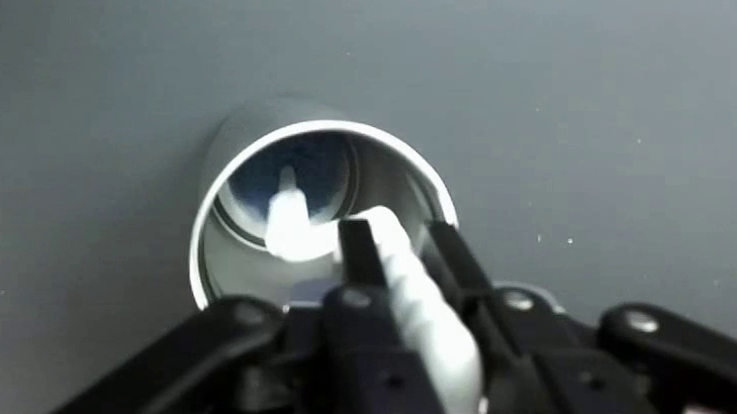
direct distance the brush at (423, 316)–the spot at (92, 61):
35 cm.
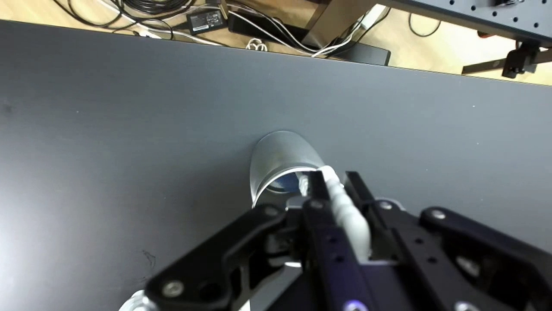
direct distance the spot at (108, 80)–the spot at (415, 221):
46 cm.
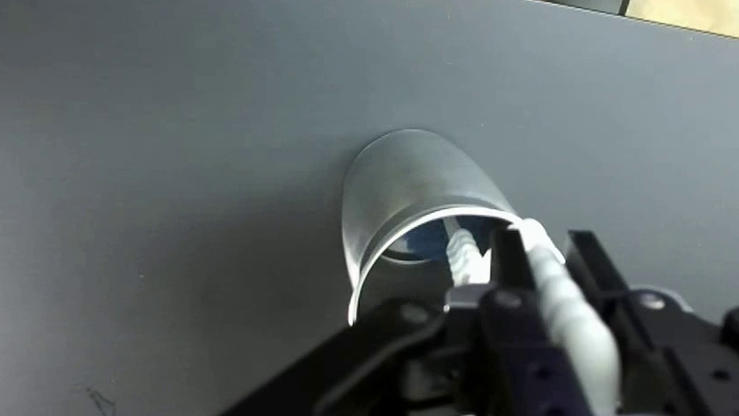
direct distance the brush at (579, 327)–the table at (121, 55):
39 cm.
